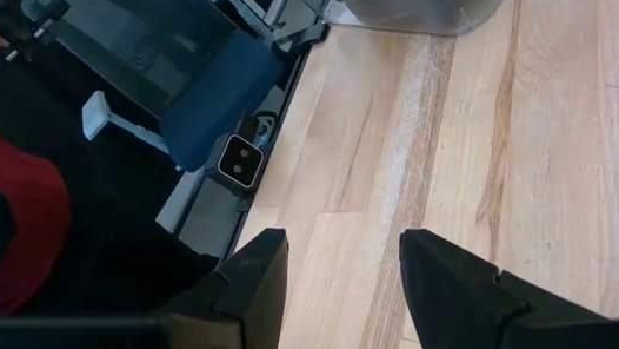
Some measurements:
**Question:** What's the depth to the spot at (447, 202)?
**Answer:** 24.8 cm

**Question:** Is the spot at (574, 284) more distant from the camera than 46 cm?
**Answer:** no

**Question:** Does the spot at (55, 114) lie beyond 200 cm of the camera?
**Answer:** no

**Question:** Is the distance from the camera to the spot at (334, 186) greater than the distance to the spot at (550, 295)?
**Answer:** yes

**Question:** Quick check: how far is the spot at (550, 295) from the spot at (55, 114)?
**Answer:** 189.2 cm

